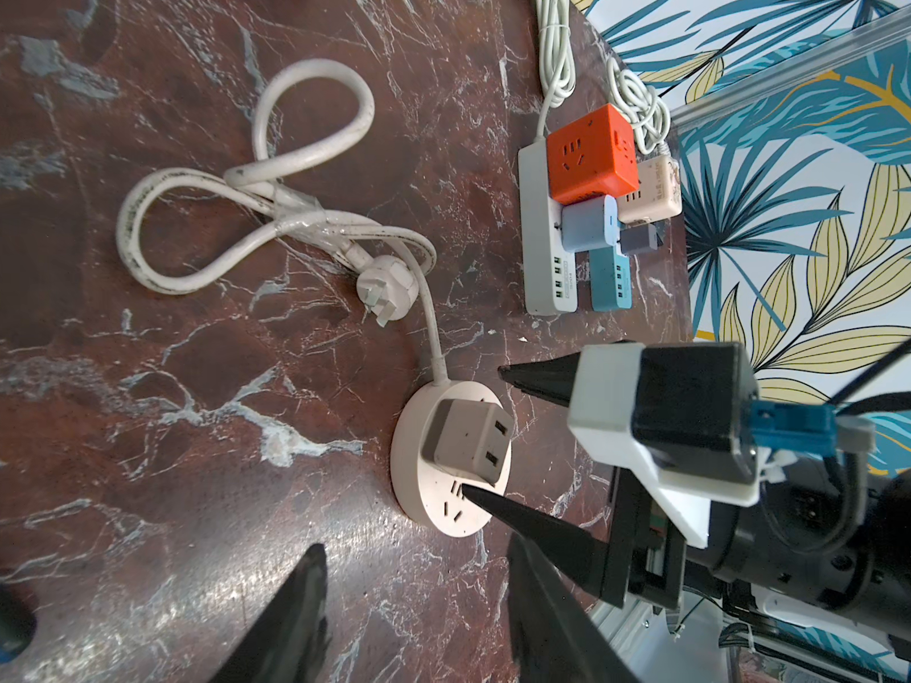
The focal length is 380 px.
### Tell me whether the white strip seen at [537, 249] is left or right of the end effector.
right

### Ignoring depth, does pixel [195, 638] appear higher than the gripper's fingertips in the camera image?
no

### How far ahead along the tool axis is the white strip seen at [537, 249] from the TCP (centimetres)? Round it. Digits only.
31

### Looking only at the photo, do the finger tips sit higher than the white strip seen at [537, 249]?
no

